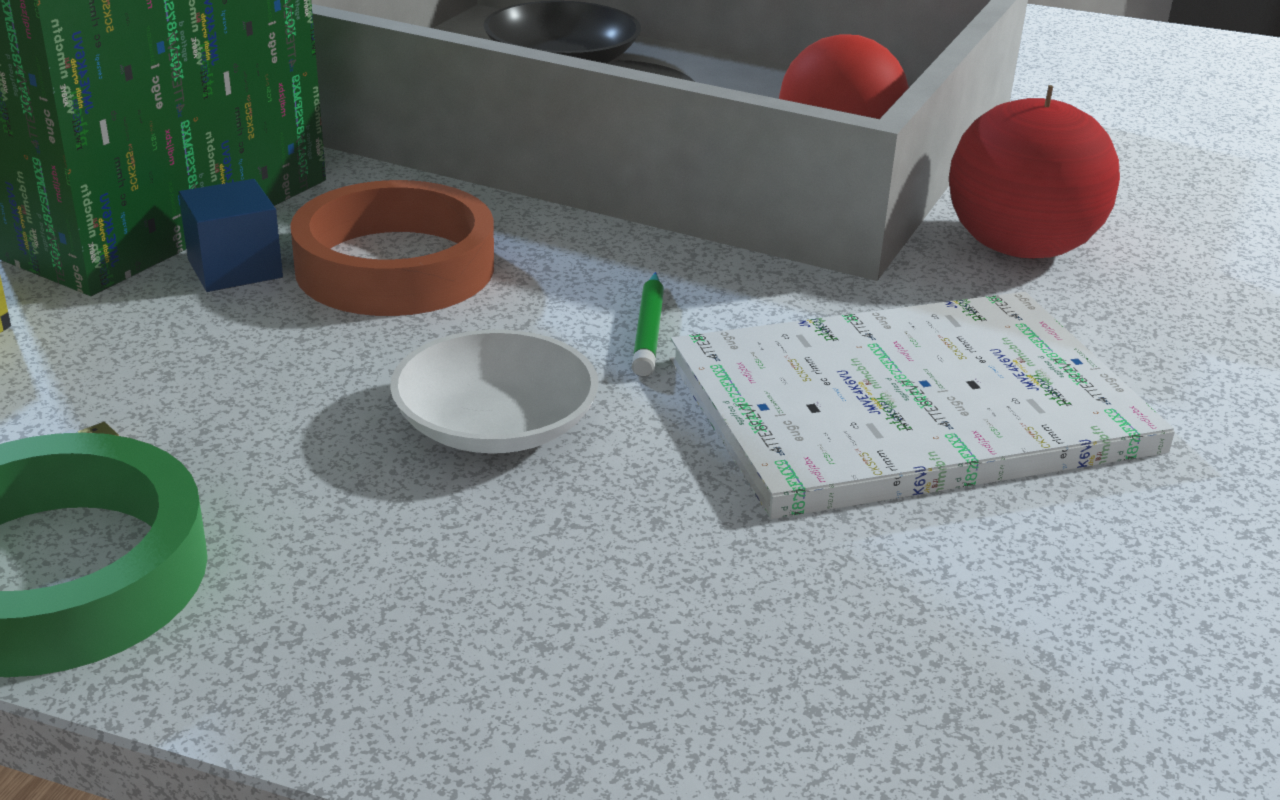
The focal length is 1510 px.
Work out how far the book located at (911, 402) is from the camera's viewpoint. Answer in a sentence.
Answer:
I'd estimate 61 centimetres.
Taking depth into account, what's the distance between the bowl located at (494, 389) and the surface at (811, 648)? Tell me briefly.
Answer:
19 centimetres
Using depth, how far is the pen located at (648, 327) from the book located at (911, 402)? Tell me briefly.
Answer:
Close to 12 centimetres.
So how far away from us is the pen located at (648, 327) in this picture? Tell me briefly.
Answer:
Close to 66 centimetres.
